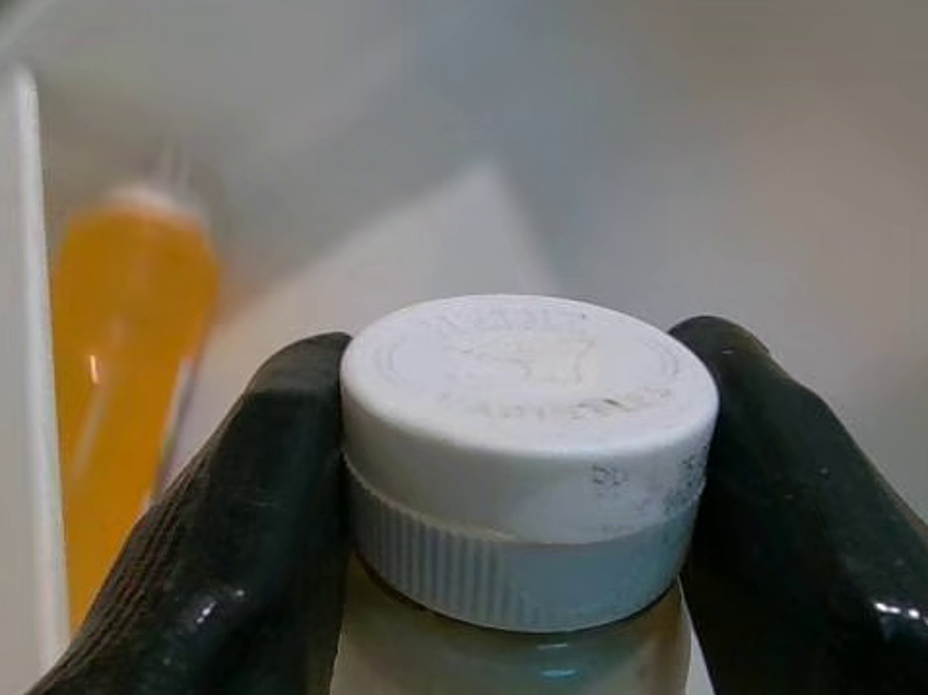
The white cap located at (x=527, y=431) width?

3.2 cm.

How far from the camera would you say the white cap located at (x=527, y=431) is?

6.6 cm.

